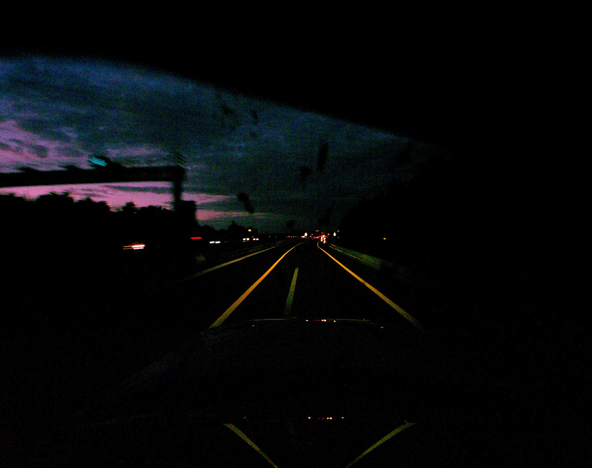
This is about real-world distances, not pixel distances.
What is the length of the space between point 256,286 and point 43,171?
77.5 feet

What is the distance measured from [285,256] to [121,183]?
14387 mm

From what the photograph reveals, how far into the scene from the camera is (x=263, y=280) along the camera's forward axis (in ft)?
24.3

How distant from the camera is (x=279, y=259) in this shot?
14.5 metres

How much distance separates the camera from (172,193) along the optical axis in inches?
661

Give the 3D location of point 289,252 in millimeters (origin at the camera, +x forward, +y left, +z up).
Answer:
(19832, 965, -1770)

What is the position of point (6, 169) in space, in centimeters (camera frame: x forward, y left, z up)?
(1813, 2399, 508)

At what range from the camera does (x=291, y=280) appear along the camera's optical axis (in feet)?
25.0

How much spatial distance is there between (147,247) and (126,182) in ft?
58.5

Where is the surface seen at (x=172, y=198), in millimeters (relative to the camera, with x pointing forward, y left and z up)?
(16750, 9650, 2577)

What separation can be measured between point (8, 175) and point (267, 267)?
75.5 feet

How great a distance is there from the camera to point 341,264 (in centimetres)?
1157

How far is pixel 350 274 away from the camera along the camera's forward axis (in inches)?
340

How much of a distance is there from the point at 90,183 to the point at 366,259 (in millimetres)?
21241

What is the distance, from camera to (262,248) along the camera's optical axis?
24.7 m

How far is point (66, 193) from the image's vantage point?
48.3 m

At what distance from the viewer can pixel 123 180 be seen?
17040 millimetres
